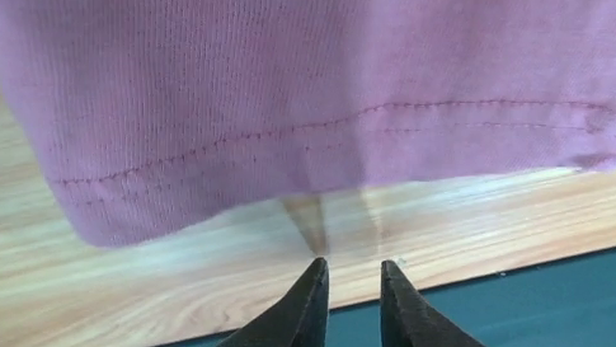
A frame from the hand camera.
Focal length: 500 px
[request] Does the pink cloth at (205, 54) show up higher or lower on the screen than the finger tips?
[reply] In the shot, the pink cloth at (205, 54) appears higher than the finger tips.
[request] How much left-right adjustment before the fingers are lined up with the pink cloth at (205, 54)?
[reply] Something like 2.4 centimetres left.
